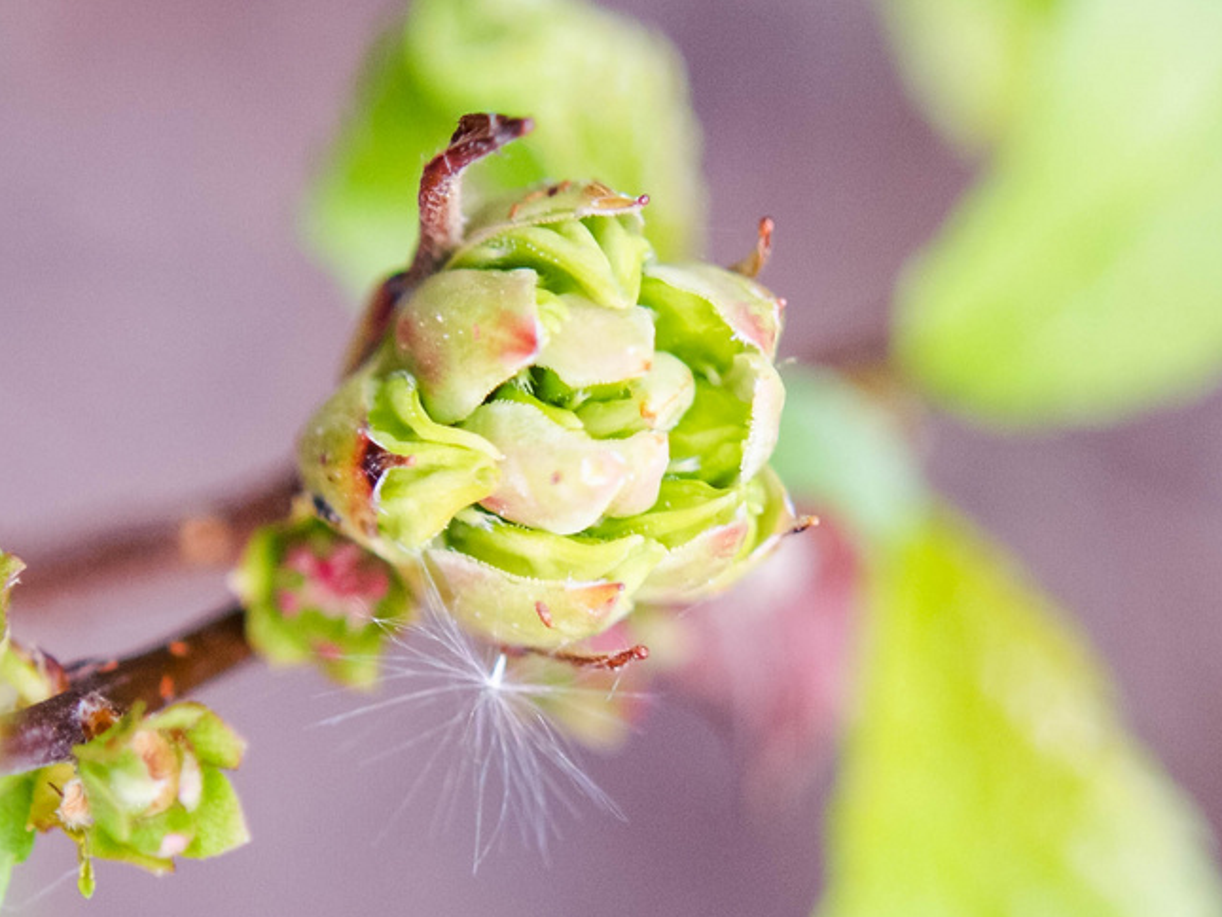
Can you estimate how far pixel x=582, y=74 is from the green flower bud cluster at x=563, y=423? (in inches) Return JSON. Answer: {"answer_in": 1.2}
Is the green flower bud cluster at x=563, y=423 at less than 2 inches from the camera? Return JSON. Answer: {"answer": false}
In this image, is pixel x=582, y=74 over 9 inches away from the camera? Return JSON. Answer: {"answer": false}
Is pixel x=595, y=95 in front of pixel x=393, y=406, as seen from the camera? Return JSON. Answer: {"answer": false}
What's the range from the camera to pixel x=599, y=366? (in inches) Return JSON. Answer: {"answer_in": 3.2}
